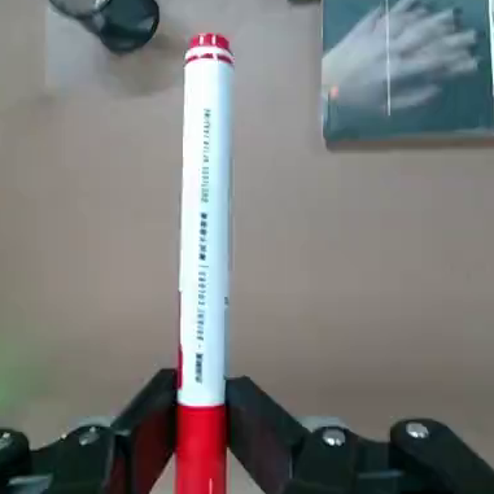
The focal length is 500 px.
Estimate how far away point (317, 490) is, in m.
0.086
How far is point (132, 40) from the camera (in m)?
0.575
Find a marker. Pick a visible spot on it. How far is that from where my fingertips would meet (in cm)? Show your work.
Where the fingertips would meet: at (208, 386), depth ≈ 15.6 cm
Marker: at (210, 62), depth ≈ 14.6 cm
Forward = object depth - fingertip depth = 14.6 - 15.6 = -1.0 cm
Right of the fingertips ≈ 0.1 cm
Down from the fingertips ≈ -9.8 cm
Total distance = sqrt(forward^2 + right^2 + down^2) = sqrt((-1.0)^2 + 0.1^2 + (-9.8)^2) = 9.9 cm
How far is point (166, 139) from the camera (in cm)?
56.6
